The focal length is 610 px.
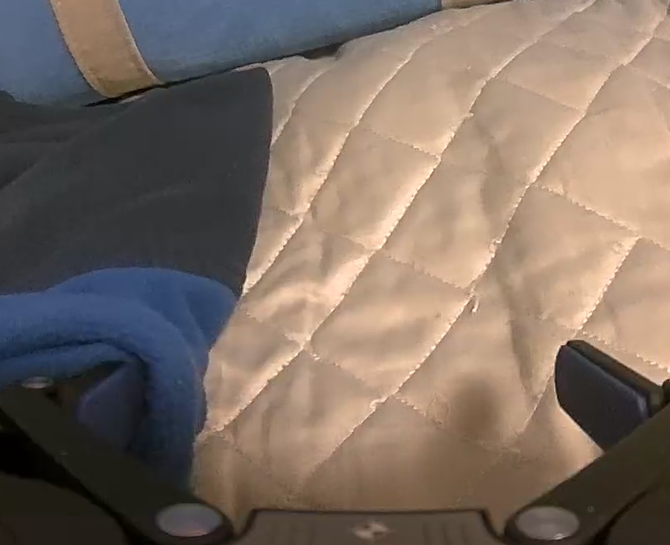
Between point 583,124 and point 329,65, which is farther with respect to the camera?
point 329,65

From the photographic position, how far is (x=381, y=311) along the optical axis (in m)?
0.22

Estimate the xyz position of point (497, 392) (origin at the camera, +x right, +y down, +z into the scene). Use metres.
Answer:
(0.049, 0.037, 0.181)

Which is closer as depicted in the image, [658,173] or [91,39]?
[658,173]

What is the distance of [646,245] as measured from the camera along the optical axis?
192 mm

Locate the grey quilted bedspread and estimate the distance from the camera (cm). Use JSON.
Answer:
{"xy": [616, 177], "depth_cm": 21.0}

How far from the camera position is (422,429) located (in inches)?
7.20

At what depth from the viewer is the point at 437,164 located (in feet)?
0.78

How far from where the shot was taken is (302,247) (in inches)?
9.71

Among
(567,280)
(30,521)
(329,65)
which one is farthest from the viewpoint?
(329,65)

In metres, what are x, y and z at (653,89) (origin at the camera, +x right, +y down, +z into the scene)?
(0.140, -0.077, 0.234)

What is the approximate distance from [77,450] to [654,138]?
9.00 inches

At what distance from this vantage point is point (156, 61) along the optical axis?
33.2 cm

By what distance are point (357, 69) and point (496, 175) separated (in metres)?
0.10

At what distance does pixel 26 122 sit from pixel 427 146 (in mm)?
212

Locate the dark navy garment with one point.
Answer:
[41, 185]

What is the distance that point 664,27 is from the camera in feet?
0.86

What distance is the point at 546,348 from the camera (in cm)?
18.3

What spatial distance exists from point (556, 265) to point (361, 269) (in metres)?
0.07
